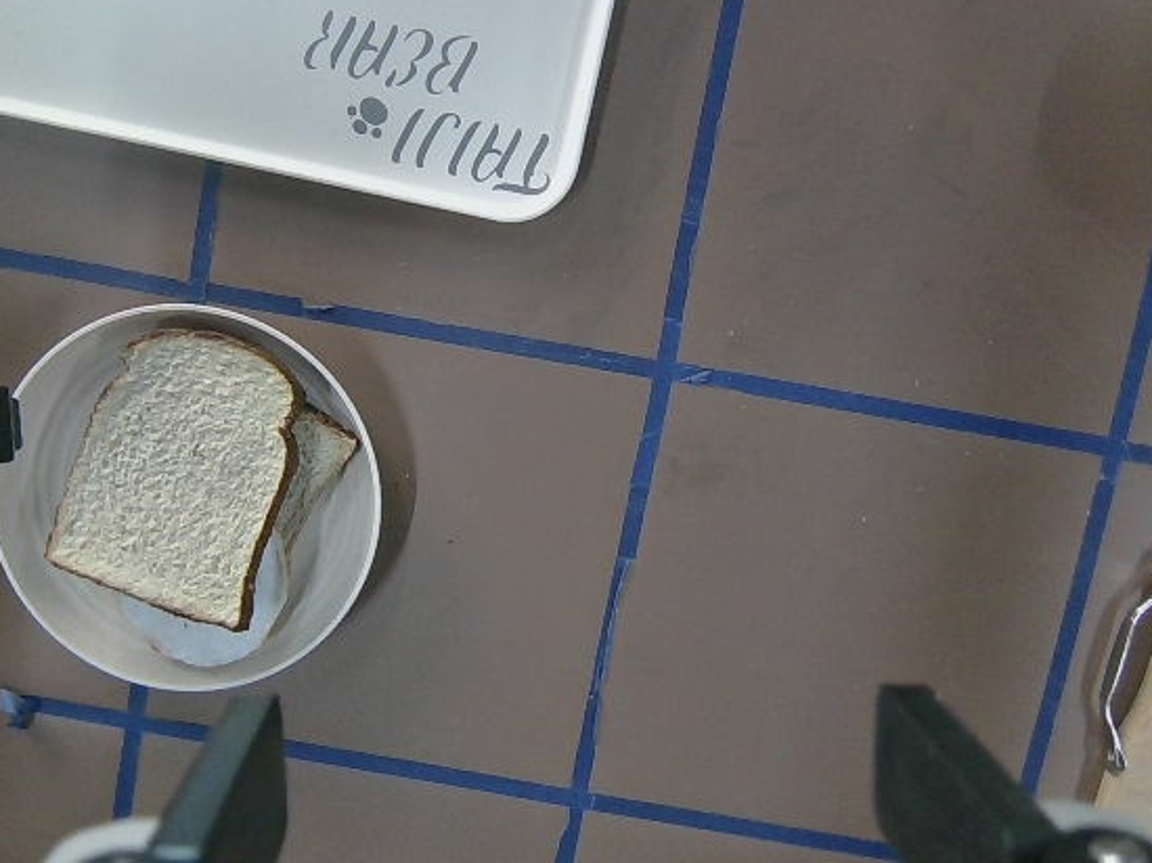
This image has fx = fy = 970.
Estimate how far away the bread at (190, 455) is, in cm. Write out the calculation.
Real size ~ 13.5 cm
Opposite edges: (142, 600), (229, 338)
Size in pixels = sqrt((229 - 142)**2 + (600 - 338)**2) = 276 px
Distance from the camera = focal length * real size / size in pixels = 970 * 13.5 / 276 = 47.4 cm
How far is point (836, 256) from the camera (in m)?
0.494
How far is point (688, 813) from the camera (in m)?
0.526
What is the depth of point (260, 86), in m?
0.489
